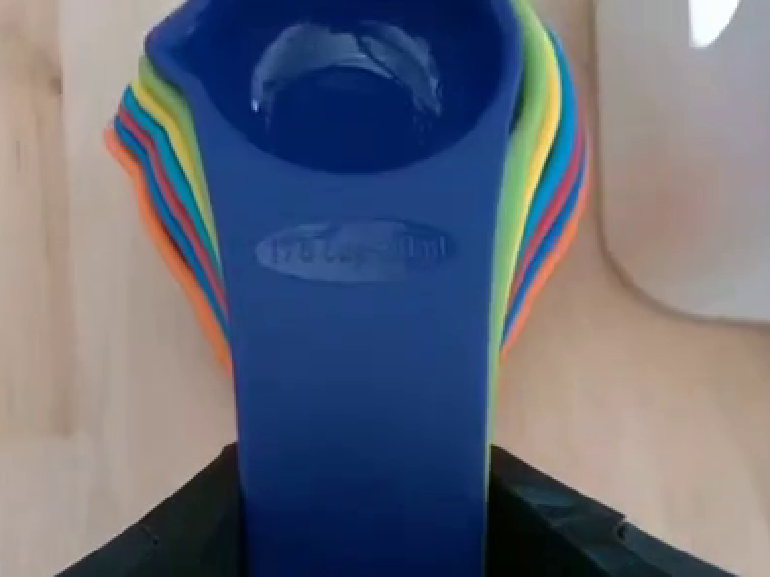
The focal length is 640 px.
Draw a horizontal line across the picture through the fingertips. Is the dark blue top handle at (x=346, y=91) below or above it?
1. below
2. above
2
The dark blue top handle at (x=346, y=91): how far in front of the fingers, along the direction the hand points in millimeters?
8 millimetres
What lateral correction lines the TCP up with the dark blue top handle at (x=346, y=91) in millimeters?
Left 5 millimetres
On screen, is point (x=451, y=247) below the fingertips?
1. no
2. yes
1
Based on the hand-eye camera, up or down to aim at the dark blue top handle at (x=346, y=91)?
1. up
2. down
1
